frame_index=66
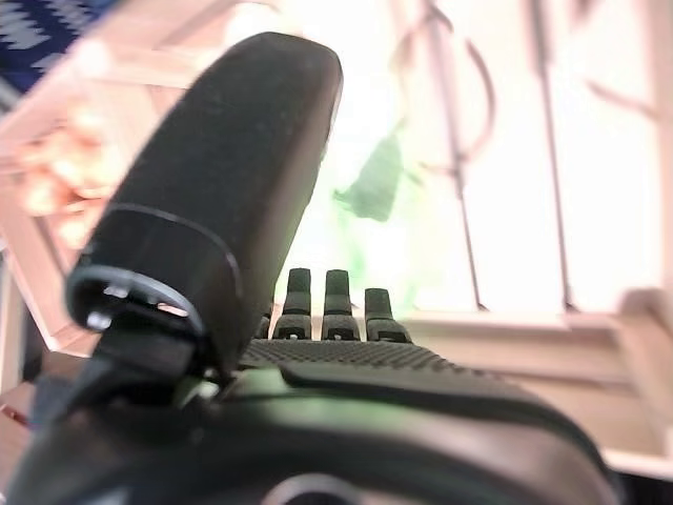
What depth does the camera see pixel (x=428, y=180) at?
Roughly 12.7 inches

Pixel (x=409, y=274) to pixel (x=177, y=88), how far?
Roughly 14.1 inches

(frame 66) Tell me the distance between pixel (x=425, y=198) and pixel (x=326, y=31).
Roughly 7.7 inches

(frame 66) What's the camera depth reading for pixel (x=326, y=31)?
Roughly 12.5 inches

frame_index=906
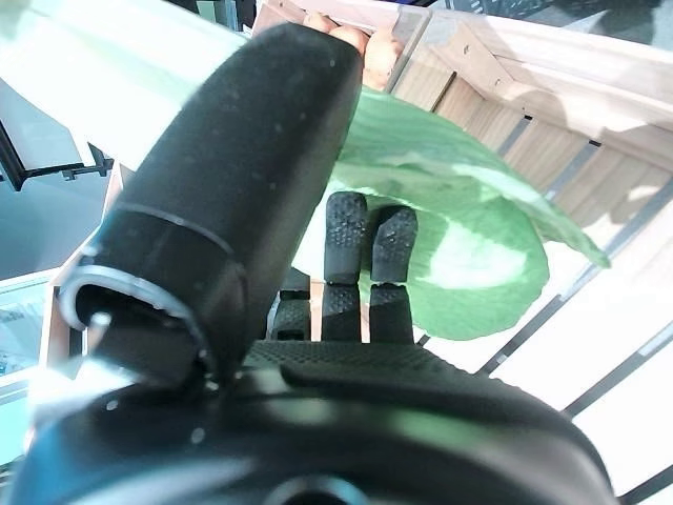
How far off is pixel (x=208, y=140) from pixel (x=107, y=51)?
Roughly 4.6 inches

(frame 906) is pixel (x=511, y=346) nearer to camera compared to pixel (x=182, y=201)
No

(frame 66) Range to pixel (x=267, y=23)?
Roughly 12.3 inches

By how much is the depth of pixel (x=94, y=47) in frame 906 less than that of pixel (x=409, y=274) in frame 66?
9.1 inches

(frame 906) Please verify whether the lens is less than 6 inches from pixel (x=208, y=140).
Yes

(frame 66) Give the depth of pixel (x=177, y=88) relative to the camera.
Roughly 15.3 inches

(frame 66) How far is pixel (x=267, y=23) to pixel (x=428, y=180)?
Roughly 8.8 inches

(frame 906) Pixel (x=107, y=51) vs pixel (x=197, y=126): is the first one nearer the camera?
No

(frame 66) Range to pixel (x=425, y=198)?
Roughly 13.0 inches

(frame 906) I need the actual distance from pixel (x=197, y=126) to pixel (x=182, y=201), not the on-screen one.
Roughly 0.7 inches

